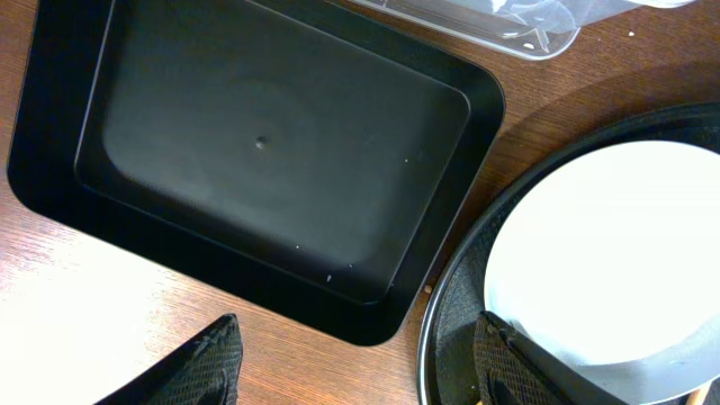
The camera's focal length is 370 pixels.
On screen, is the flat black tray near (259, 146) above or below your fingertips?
above
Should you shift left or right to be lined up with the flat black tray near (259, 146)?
left
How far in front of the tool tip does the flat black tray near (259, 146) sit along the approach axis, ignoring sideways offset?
17.7 centimeters
